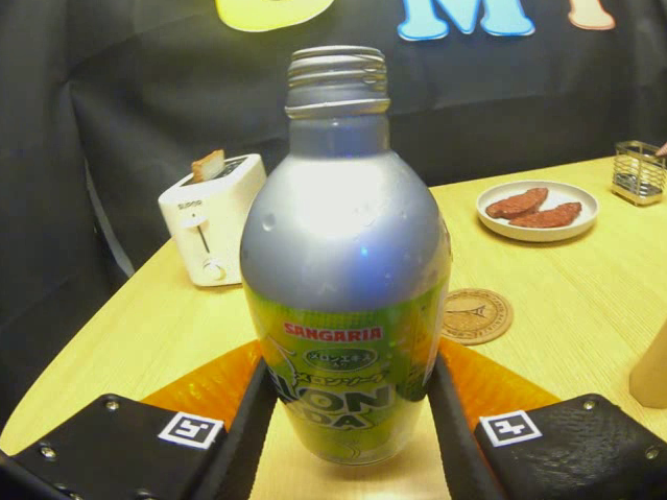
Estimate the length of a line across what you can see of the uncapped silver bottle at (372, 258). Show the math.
Real span ≈ 5.7 cm
Endpoints: (242, 238), (449, 271)
Span in the image = √((449 - 242)² + (271 - 238)²) = 210 px
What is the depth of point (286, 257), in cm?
8.1
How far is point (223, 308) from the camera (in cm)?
39.9
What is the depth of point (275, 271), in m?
0.082
